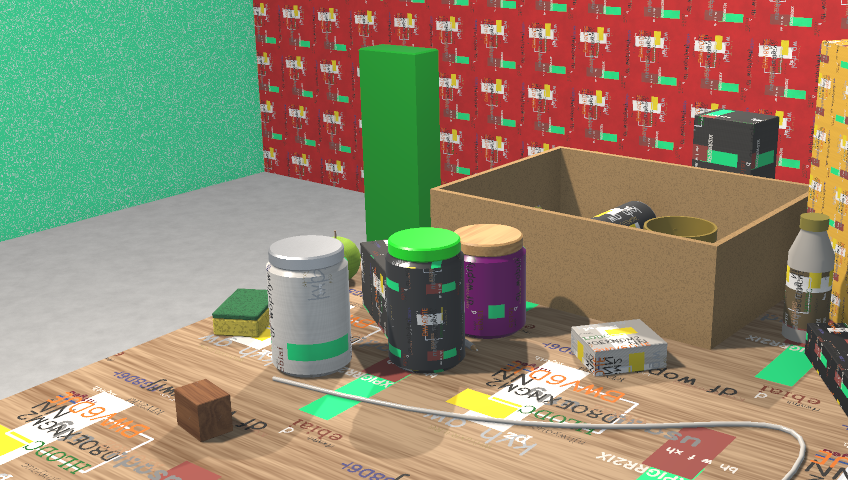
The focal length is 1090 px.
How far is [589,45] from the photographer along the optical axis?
3.85m

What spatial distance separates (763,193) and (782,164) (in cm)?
218.7

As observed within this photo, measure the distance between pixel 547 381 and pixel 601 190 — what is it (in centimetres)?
52.3

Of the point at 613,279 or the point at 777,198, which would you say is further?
the point at 777,198

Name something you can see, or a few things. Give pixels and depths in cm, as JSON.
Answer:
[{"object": "box", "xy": [618, 347], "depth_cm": 113.8}, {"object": "block", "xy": [203, 410], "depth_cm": 101.6}]

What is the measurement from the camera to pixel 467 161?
171.20 inches

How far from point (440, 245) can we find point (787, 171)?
2.63 m

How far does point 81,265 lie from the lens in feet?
12.89

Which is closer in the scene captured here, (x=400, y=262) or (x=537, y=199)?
(x=400, y=262)

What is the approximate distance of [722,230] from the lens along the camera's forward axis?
4.847 feet

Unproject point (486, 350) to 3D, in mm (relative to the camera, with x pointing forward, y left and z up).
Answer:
(1211, -69, -123)

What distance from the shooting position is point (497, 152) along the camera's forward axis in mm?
4237

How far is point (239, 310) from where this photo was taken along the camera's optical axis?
4.163ft

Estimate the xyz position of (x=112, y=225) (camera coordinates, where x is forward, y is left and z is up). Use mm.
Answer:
(4397, 1257, 59)

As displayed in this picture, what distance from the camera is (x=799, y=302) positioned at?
1.20 meters

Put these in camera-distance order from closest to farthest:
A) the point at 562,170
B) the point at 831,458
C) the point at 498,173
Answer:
the point at 831,458 → the point at 498,173 → the point at 562,170

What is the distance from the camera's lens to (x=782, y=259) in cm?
131.3

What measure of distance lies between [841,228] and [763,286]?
0.11m
